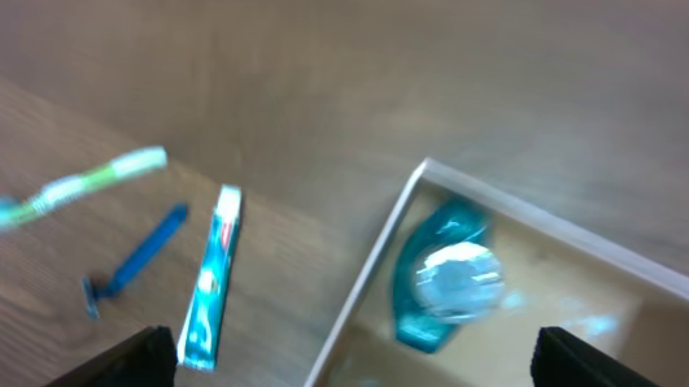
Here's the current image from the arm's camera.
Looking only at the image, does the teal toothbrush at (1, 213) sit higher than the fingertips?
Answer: Yes.
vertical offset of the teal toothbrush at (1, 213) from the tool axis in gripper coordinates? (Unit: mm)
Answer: Move the gripper 103mm down.
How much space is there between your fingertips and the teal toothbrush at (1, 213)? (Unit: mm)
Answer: 432mm in a straight line.
